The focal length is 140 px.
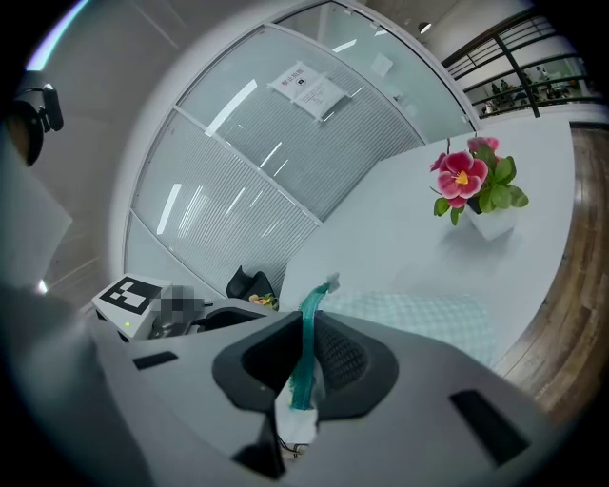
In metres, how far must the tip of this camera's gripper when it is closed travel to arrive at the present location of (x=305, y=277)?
0.51

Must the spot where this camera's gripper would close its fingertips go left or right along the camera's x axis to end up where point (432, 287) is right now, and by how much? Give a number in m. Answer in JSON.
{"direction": "right", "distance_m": 0.198}

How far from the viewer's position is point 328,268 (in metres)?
0.49

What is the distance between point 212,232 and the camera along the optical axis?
1.00 metres

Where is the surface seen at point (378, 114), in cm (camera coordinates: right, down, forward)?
(51.8, -92.9, 79.6)

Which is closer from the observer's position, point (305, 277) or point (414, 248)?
point (414, 248)

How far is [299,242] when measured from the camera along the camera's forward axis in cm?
103.4

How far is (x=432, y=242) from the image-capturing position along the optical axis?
22.2cm

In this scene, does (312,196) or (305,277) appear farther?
(312,196)

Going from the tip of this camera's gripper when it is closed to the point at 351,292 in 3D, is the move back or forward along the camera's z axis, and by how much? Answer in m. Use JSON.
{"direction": "forward", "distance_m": 0.218}

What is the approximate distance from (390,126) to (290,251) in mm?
1221

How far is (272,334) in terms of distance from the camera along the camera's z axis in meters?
0.07

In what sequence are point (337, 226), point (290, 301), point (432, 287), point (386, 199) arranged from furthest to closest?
1. point (337, 226)
2. point (290, 301)
3. point (386, 199)
4. point (432, 287)

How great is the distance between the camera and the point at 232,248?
103.6cm

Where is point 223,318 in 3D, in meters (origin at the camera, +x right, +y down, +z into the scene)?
(-0.095, 0.088, 0.135)

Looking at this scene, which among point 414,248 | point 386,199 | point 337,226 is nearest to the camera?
point 414,248

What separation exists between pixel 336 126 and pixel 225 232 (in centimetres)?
111.6

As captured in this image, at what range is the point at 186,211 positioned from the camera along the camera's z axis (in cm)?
94.3

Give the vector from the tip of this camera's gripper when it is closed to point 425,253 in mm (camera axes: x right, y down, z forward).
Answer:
(225, -28, 115)

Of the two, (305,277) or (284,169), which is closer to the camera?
(305,277)

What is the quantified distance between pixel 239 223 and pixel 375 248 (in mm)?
937

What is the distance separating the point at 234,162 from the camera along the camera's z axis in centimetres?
86.6

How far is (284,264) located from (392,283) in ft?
2.98

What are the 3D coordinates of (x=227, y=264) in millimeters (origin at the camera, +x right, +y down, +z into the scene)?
(-656, 204, 1073)

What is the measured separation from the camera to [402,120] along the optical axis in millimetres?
802

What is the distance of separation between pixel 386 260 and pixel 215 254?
119.8 centimetres

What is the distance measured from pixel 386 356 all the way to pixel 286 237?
1.00m
